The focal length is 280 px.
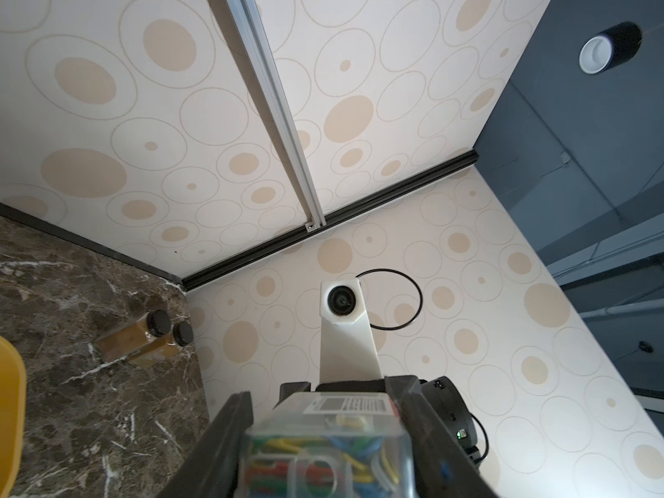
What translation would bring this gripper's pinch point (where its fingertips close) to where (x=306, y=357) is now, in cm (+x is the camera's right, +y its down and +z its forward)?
(-6.8, 22.2, 65.3)

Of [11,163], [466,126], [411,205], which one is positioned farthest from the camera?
[411,205]

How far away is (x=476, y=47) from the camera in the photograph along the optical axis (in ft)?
1.78

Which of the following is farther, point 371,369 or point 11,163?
point 11,163

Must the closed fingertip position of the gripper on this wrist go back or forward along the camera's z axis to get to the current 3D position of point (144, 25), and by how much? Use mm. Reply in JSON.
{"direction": "forward", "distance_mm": 222}

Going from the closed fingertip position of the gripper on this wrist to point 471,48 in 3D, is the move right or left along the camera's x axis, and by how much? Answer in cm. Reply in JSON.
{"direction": "right", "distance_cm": 26.6}

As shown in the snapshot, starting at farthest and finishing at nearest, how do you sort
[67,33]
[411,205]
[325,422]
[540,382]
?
[411,205] → [540,382] → [67,33] → [325,422]

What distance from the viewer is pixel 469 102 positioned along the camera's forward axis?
2.200ft

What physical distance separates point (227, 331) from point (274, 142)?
1.715ft

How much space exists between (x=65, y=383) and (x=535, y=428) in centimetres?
89.9

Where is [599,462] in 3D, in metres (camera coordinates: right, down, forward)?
(0.576, 0.430, 0.614)

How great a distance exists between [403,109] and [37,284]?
0.69 m

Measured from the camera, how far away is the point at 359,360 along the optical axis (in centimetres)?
21.6

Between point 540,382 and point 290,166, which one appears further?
point 540,382

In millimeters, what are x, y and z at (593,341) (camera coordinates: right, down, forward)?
(626, 207, 684)

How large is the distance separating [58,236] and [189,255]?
0.984 ft

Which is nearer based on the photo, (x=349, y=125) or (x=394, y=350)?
(x=349, y=125)

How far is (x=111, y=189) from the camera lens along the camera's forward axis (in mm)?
477

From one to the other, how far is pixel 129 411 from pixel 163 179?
15.01 inches

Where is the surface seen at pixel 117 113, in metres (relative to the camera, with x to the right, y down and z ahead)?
(-0.302, -0.179, 0.383)

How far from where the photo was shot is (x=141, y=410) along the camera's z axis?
482 mm

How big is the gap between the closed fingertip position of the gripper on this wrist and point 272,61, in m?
0.42

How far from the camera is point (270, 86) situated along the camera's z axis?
16.38 inches

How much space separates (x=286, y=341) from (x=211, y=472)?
2.414 ft

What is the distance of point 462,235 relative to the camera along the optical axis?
80.8cm

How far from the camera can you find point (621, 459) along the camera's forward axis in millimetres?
612

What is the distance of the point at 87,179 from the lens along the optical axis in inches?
17.45
